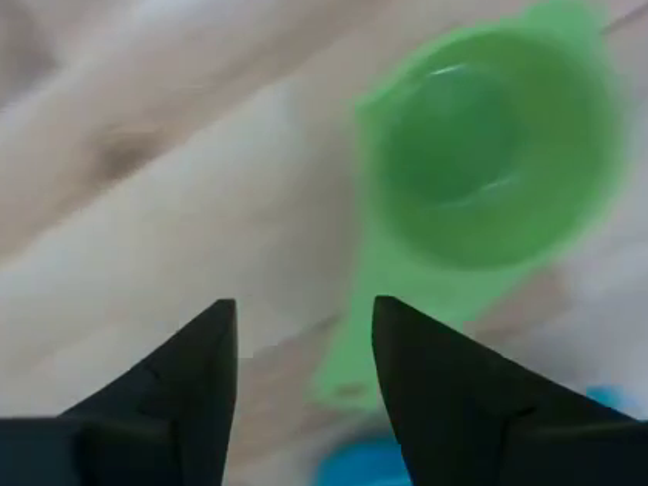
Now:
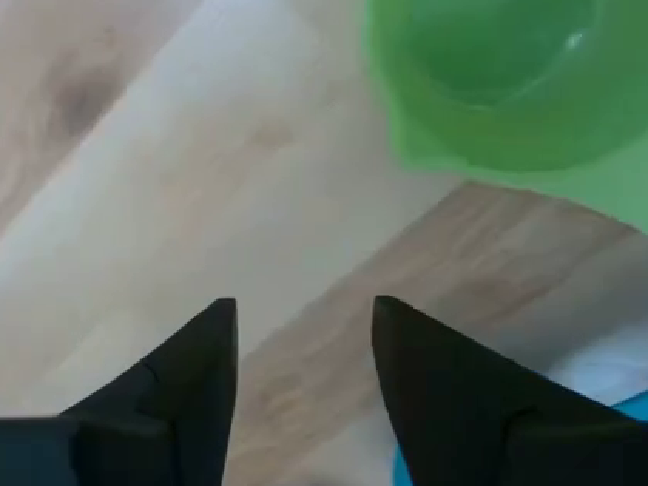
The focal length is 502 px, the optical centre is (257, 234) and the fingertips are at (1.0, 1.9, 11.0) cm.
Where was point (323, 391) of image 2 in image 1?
[260, 419]
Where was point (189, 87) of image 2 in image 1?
[208, 165]
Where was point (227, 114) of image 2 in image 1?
[233, 192]
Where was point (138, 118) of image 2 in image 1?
[162, 179]
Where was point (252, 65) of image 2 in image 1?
[259, 161]
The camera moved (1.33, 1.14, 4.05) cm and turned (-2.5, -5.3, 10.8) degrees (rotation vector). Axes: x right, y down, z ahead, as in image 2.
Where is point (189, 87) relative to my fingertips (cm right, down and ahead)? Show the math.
In image 1: (208, 165)
Lens distortion: small
Without the rotation = (208, 165) rotated by (2.5, 5.3, -10.8) degrees = (240, 149)
Disparity in y = 149 - 87 = 62 px
Pixels from centre = 149 - 234 = -85 px
Depth = (focal length * move down - pixels from centre * move ahead) / disparity = (502 * 1.14 - (-85) * 4.05) / 62 = (572.28 - (-344.25)) / 62 = 916.53 / 62 = 14.8 cm
Right of the camera = (x - centre x) * depth / focal length = (189 - 257) * 14.8 / 502 = -2.0 cm
Down from the camera = (y - centre y) * depth / focal length = (87 - 234) * 14.8 / 502 = -4.3 cm
Offset = (right, down, depth) - fingertips = (-2.0, -4.3, 14.8) - (1.0, 1.9, 11.0) = (-3.0, -6.2, 3.8) cm
Between the fingers? no
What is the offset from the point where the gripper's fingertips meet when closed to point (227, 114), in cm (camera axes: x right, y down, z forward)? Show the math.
In image 1: (233, 192)
Lens distortion: small
Without the rotation = (233, 192) rotated by (2.5, 5.3, -10.8) degrees = (270, 171)
Disparity in y = 171 - 114 = 57 px
Pixels from centre = 171 - 234 = -63 px
Depth = (focal length * move down - pixels from centre * move ahead) / disparity = (502 * 1.14 - (-63) * 4.05) / 57 = (572.28 - (-255.15)) / 57 = 827.43 / 57 = 14.5 cm
Right of the camera = (x - centre x) * depth / focal length = (227 - 257) * 14.5 / 502 = -0.9 cm
Down from the camera = (y - centre y) * depth / focal length = (114 - 234) * 14.5 / 502 = -3.5 cm
Offset = (right, down, depth) - fingertips = (-0.9, -3.5, 14.5) - (1.0, 1.9, 11.0) = (-1.9, -5.4, 3.5) cm
Between the fingers? no
